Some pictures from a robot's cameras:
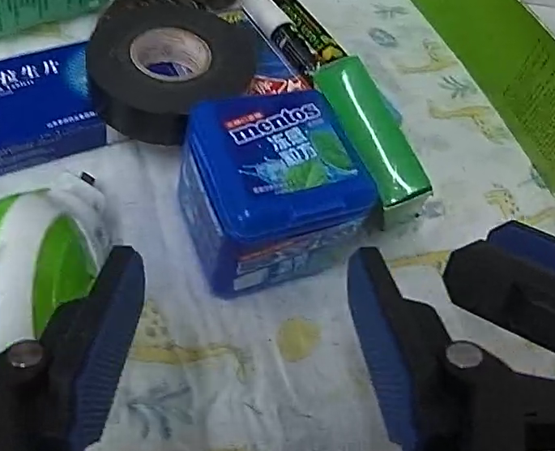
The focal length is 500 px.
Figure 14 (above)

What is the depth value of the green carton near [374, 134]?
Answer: 17.2 centimetres
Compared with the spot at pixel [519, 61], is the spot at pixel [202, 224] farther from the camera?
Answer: No
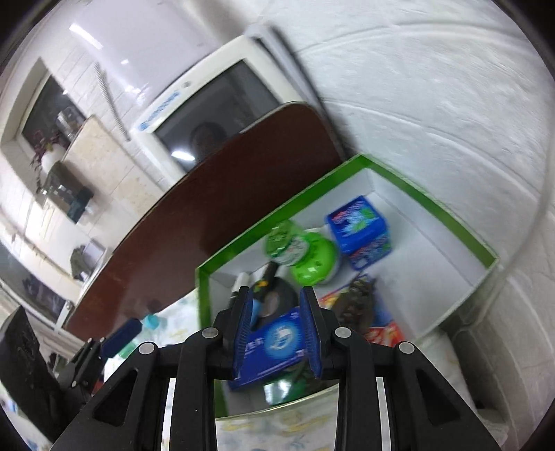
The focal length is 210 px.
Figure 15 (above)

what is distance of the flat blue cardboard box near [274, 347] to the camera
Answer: 20.1 centimetres
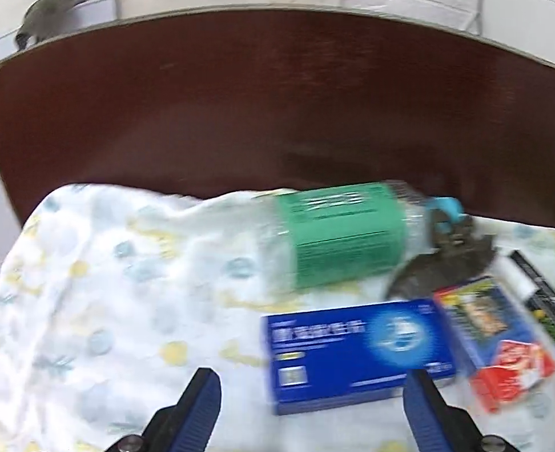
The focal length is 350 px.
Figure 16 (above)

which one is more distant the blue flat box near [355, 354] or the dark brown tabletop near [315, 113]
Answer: The dark brown tabletop
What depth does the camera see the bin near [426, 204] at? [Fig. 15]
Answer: 17.1 centimetres
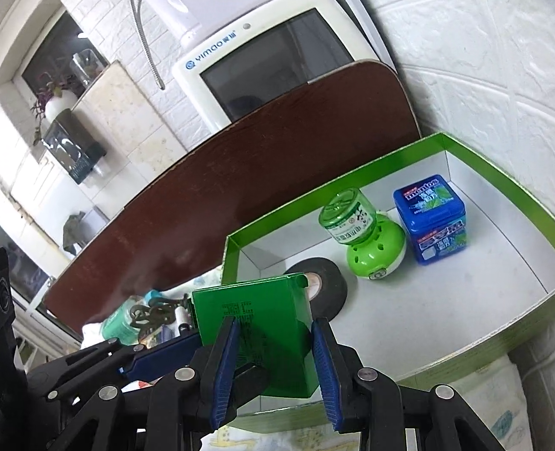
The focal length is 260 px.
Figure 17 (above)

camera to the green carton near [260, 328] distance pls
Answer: 11.3 centimetres
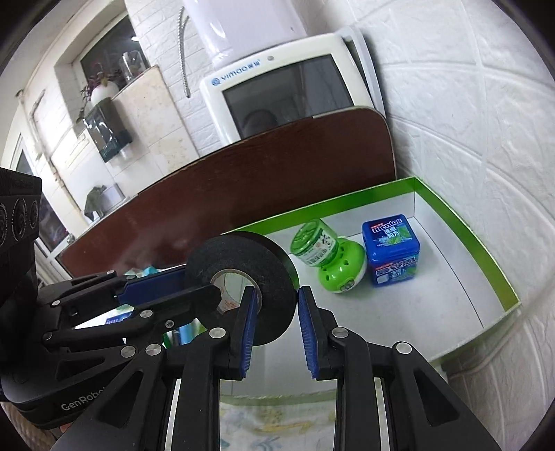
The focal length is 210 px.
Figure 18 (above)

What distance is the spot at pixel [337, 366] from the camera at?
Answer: 6.3 centimetres
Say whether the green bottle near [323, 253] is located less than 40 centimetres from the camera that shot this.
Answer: Yes
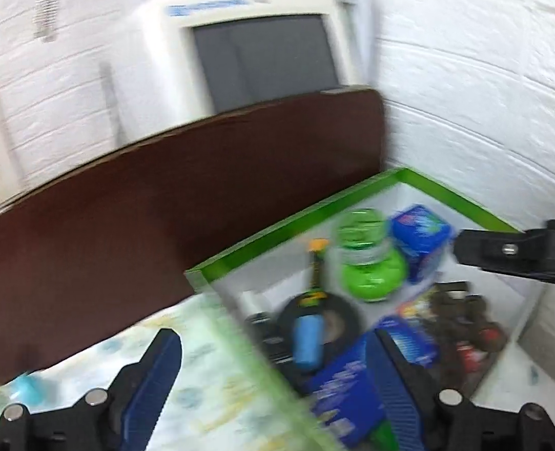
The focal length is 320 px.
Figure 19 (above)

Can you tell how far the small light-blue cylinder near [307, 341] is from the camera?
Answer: 21.3 centimetres
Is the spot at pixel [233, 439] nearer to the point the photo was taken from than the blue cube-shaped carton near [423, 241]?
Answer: Yes
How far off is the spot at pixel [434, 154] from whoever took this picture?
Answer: 31.3 centimetres
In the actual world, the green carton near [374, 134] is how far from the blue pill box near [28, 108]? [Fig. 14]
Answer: 14.2 centimetres
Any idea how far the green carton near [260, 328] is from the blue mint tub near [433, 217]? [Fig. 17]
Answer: 15.3 centimetres
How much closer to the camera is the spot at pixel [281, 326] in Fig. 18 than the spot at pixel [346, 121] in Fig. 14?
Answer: 5.5 centimetres
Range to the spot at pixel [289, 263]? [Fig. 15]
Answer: 23.6 centimetres
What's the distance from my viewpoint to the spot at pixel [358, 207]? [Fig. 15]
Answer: 22.5 centimetres
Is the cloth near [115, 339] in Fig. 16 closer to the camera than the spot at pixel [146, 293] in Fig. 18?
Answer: No
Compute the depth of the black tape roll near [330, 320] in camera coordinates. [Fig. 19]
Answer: 24.6 centimetres
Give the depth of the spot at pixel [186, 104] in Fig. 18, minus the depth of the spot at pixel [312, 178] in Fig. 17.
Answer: 33.3 centimetres
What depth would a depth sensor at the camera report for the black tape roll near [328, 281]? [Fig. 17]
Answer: 23.8 centimetres
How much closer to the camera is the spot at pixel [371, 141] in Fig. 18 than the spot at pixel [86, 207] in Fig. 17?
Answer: 65.8 centimetres
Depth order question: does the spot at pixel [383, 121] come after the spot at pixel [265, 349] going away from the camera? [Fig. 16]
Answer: Yes
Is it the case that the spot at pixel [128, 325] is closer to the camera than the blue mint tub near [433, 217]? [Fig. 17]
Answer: No
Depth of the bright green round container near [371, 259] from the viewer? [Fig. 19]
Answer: 23.6 centimetres
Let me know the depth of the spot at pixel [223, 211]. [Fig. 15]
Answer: 28.9 centimetres
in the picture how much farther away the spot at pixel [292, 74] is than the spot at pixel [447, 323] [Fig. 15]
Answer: 7.2 centimetres
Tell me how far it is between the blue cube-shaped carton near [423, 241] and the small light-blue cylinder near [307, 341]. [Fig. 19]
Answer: 13.8 centimetres
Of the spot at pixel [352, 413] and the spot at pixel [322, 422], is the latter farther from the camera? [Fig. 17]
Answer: Yes
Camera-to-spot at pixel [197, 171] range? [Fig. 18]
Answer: 25.1 centimetres
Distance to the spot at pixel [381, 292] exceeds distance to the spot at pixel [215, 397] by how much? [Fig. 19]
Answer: 3.7 centimetres
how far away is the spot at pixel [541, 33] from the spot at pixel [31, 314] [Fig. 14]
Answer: 28.5 centimetres
